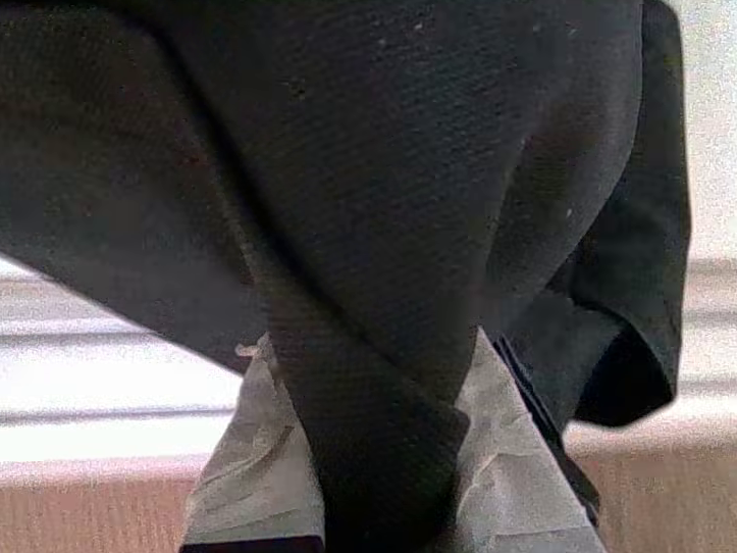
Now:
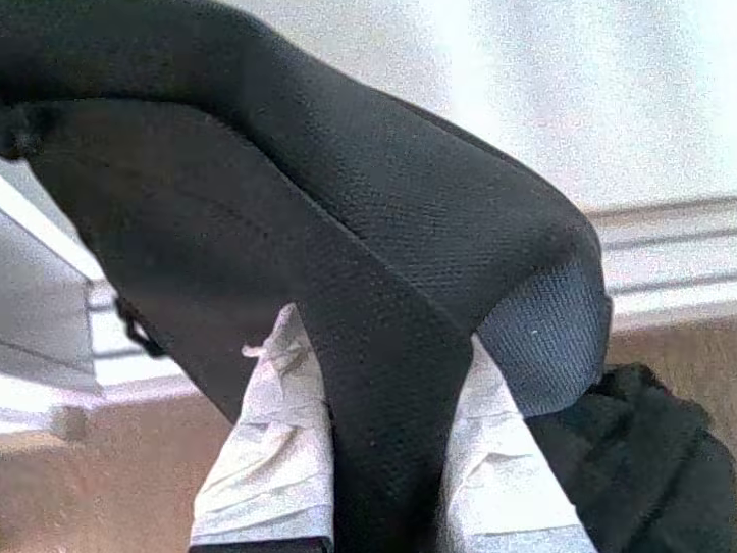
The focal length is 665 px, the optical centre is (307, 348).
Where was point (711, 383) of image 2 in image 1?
[671, 507]
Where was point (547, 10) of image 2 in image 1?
out of view
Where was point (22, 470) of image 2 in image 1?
out of view
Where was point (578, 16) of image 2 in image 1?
out of view
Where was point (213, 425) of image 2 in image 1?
out of view
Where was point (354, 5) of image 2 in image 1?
out of view
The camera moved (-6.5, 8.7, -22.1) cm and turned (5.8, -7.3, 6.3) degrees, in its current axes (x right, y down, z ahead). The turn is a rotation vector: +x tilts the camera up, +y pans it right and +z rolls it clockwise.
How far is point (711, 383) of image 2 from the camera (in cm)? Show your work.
In image 1: (671, 507)
Lens distortion: small
Corrected for the turn = (671, 507) rotated by (-5.8, 7.3, -6.3) degrees = (825, 546)
Parallax in y = 546 - 383 = 163 px
Pixels from centre = 546 - 348 = 198 px
Depth = (focal length * move down - pixels from centre * move ahead) / parallax = (665 * 8.7 - 198 * (-22.1)) / 163 = (5785.5 - (-4375.8)) / 163 = 10161.3 / 163 = 62.3 cm
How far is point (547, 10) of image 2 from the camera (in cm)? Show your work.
In image 1: out of view, so can't triangulate
Depth by eye ~ 60.2 cm
